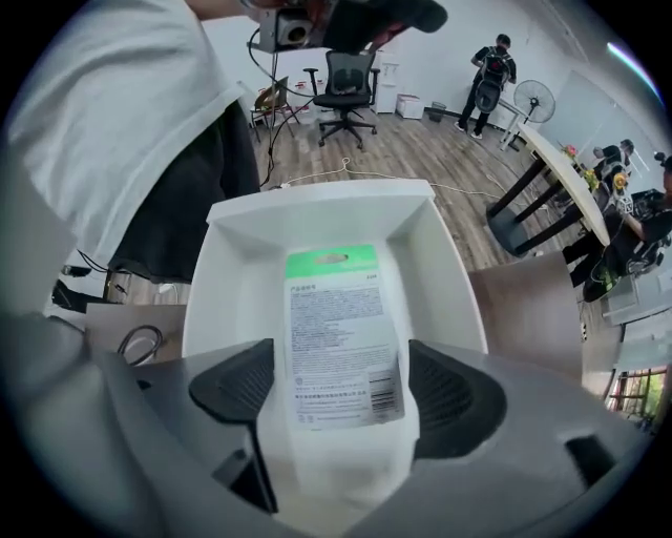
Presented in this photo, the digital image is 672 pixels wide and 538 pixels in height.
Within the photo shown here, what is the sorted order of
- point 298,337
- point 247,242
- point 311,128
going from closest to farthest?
point 298,337
point 247,242
point 311,128

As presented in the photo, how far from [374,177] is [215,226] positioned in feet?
4.490

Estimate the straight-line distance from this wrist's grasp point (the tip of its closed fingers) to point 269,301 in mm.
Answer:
57

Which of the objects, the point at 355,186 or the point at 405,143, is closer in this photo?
the point at 355,186

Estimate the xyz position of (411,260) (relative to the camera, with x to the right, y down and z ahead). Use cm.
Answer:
(6.5, -0.4, 13.2)

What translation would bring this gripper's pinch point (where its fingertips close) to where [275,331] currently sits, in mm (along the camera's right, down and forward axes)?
(-43, 2, 12)

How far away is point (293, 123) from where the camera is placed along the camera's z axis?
1.685 m

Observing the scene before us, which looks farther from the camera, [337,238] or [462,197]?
[462,197]

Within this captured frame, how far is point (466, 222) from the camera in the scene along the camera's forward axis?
1020 millimetres

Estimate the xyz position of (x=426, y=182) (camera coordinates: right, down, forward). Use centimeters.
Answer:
(6.8, -6.3, 10.4)

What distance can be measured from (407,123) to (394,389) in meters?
2.658

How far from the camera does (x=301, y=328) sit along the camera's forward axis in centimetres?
8.8

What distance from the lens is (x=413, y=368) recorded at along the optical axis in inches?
2.76

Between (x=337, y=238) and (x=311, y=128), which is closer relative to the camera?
(x=337, y=238)

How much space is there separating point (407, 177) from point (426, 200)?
141.6 cm

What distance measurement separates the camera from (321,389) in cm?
7.3

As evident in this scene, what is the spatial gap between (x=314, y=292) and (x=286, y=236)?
57 mm

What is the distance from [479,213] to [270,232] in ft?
5.287

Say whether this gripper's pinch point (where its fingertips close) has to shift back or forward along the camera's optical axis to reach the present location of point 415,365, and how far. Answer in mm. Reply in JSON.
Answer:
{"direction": "back", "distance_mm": 38}

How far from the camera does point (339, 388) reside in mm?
73

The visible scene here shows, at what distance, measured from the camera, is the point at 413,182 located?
0.104 metres

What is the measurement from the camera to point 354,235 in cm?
13.5

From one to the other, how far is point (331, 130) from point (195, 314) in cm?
184.9

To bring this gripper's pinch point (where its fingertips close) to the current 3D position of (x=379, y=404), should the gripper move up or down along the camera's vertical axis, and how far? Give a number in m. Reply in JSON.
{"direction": "down", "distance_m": 0.022}

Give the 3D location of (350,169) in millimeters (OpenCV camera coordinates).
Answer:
(111, -818, 1248)

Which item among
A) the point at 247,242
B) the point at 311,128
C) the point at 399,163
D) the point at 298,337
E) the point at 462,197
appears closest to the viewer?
the point at 298,337

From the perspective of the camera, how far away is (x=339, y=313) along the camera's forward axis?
0.091m
